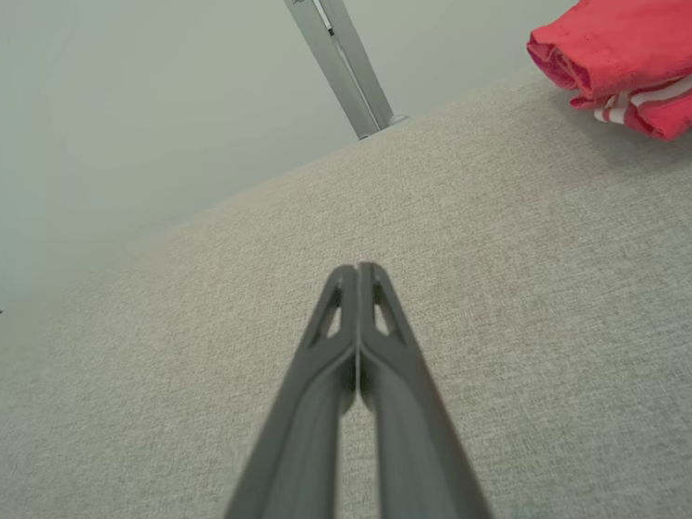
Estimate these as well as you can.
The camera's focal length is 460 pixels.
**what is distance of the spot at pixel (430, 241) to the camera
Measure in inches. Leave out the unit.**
10.4

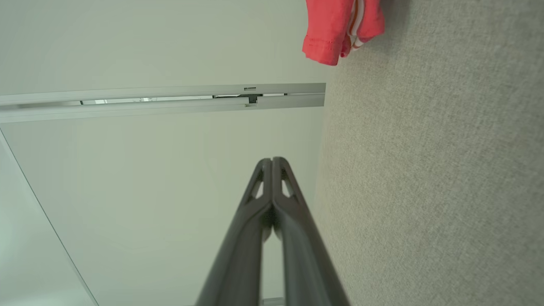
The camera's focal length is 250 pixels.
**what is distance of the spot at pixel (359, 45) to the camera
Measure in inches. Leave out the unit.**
8.6

